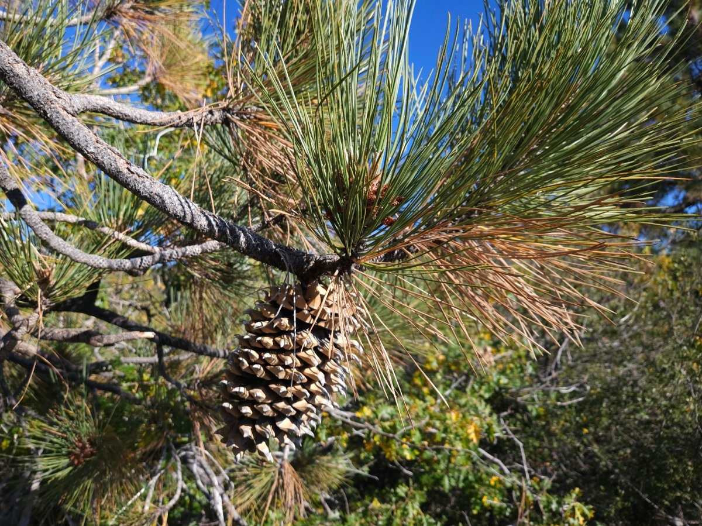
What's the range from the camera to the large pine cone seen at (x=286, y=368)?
73.2 centimeters
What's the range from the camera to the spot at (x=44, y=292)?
99.8 centimeters
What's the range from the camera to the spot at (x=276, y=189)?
98.8 centimeters
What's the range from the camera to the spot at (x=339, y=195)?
68.7 centimeters
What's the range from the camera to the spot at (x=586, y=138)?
66.1 centimeters
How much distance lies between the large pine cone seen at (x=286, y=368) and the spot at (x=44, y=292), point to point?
47.2 centimeters
